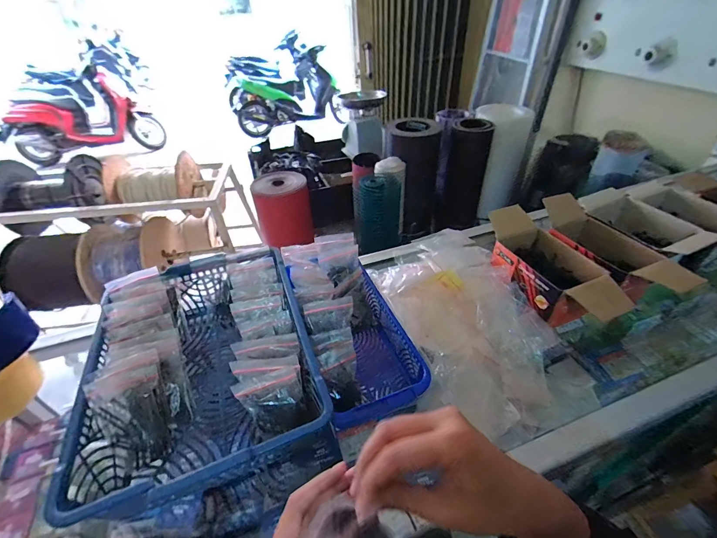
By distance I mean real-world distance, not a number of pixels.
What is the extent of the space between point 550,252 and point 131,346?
22.88 inches

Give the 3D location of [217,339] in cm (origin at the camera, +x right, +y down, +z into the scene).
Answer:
(-19.9, 10.0, 47.4)

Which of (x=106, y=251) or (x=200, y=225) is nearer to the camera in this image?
(x=106, y=251)

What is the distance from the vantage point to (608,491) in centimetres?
95.9

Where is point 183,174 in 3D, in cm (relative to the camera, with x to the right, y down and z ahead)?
(-69.7, -37.4, 132.8)

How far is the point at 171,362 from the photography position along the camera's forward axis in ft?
1.25

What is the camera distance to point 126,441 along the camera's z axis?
13.36 inches

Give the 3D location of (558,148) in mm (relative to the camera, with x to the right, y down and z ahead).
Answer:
(971, -583, 1622)

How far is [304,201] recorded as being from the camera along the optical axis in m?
1.44

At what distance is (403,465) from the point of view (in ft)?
0.65

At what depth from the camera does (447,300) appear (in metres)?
0.47

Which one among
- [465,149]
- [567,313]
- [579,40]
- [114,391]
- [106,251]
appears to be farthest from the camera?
[579,40]

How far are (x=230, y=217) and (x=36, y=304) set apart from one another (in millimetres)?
943

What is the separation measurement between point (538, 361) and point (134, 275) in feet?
1.75

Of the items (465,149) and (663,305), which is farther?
(465,149)

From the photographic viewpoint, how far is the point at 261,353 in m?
0.38

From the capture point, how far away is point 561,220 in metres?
0.55

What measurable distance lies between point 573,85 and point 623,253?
6.648 feet

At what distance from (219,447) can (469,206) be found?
1528 mm

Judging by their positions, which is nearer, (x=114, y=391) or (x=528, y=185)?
(x=114, y=391)

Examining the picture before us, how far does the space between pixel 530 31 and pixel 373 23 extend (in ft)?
3.09

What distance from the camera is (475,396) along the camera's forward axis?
383 mm

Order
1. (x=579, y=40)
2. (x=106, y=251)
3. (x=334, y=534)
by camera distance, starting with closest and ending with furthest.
1. (x=334, y=534)
2. (x=106, y=251)
3. (x=579, y=40)
